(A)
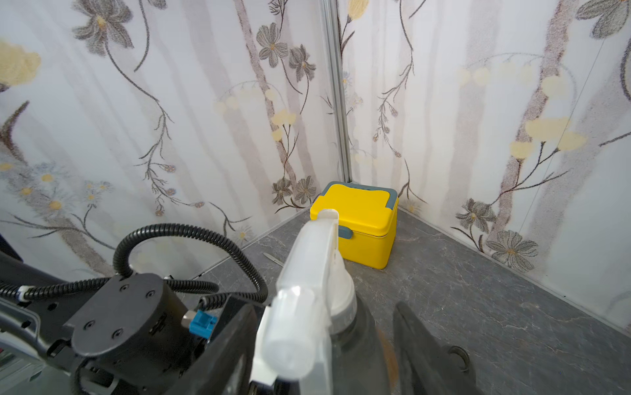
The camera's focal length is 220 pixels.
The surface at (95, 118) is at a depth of 0.489 meters.
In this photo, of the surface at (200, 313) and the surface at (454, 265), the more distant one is the surface at (454, 265).
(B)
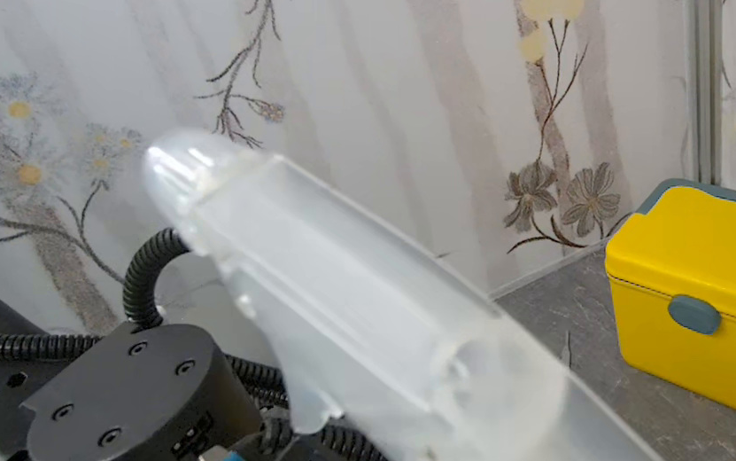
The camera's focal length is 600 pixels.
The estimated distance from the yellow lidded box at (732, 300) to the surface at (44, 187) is 0.684 meters.
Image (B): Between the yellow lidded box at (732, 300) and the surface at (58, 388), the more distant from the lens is the yellow lidded box at (732, 300).
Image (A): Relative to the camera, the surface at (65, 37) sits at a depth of 0.428 meters.
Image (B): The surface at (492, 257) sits 0.856 meters from the camera.
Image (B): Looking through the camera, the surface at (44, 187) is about 0.716 meters away.
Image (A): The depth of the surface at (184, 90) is 0.558 meters.
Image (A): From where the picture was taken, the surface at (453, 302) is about 0.507 meters away.
